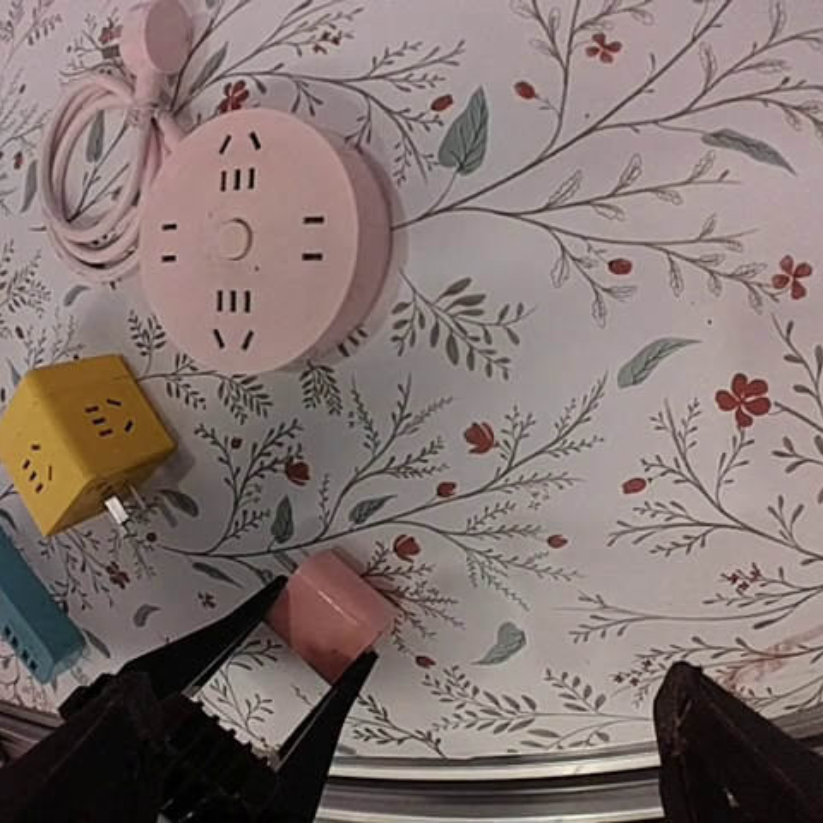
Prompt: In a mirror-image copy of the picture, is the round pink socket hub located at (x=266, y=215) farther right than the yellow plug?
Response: No.

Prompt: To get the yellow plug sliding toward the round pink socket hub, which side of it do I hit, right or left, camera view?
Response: Left.

